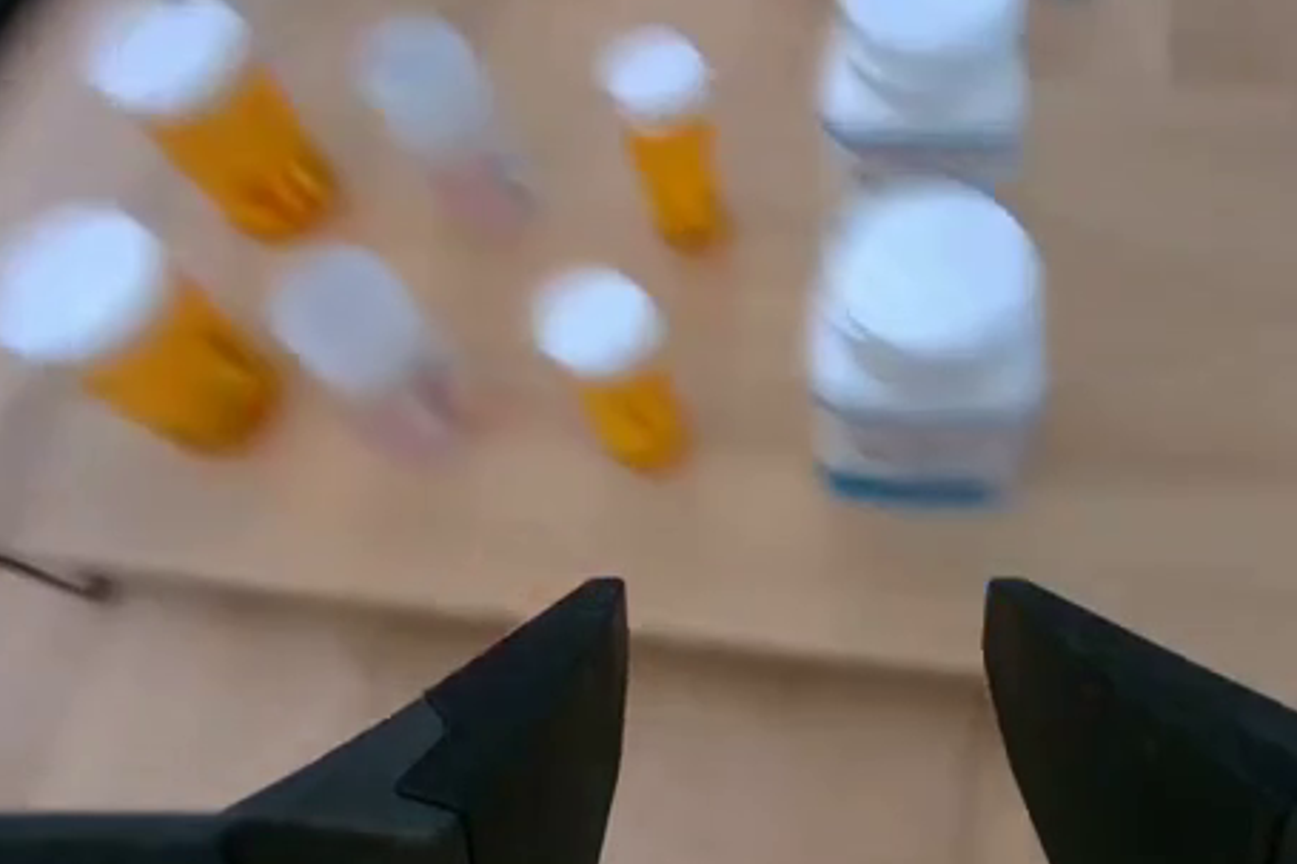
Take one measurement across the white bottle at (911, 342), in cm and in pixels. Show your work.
Real size ~ 5.0 cm
Edge pixels: (808, 342), (1044, 342)
Size in the image = 1044 - 808 = 236 px
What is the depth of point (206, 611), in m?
0.31
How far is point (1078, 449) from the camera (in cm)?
24.9
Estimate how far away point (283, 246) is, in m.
0.32
